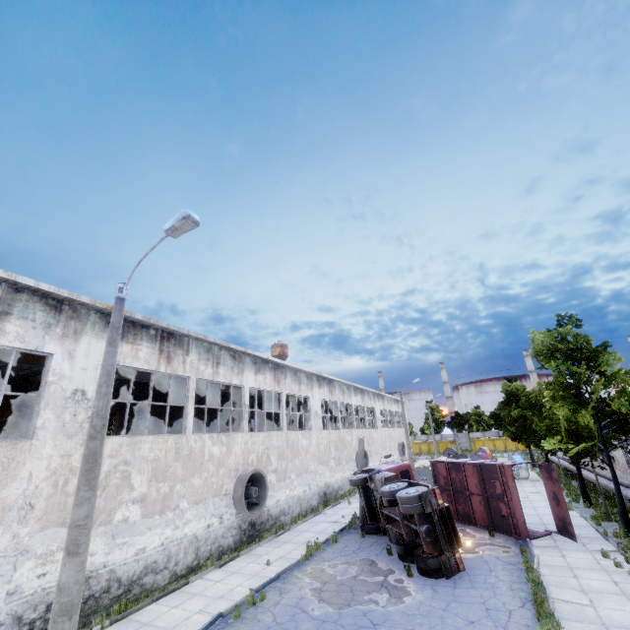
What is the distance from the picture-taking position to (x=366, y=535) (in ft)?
54.2

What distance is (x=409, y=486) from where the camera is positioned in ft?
45.2

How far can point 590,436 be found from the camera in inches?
565

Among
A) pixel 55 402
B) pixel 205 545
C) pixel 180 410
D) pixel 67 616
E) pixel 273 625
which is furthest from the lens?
pixel 180 410

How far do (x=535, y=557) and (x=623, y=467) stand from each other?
69.5ft

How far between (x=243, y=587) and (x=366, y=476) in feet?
26.6

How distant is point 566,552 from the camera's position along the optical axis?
12.7m

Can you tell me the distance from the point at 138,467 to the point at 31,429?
3.85 meters

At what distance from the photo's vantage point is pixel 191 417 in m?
14.7

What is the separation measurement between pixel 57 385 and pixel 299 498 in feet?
54.1

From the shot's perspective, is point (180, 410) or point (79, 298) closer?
point (79, 298)

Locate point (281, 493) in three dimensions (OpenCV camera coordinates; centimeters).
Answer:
(-209, 1102, 1942)

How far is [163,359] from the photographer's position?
14.0 meters

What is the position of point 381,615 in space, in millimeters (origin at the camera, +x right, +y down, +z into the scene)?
(1930, 8734, 9148)

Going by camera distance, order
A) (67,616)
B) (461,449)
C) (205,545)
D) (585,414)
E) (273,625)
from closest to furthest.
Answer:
(67,616) → (273,625) → (205,545) → (585,414) → (461,449)

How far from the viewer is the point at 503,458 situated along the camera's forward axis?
49.8 metres

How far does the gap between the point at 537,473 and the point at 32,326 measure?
39327mm

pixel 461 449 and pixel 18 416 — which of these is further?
pixel 461 449

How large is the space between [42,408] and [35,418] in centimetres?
34

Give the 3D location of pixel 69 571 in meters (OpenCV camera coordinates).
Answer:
(-4.61, 4.81, 5.91)

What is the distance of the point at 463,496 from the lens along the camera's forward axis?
17328 mm

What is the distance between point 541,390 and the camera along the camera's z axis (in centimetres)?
1573
